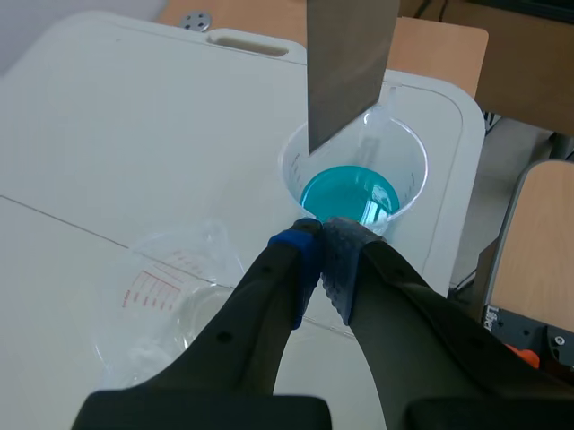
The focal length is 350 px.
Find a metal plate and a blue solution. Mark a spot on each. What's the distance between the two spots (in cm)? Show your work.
Metal plate: at (339, 44), depth: about 11.2 cm
Blue solution: at (355, 193), depth: about 28.4 cm
Difference across the image: about 5.0 cm
Depth difference = 28.4 - 11.2 = 17.2 cm
Total distance = sqrt(difference across the image^2 + depth difference^2) = sqrt(5.0^2 + 17.2^2) = 17.9 cm
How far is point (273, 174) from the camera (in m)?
0.323
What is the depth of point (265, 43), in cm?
41.7
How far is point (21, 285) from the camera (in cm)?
30.7
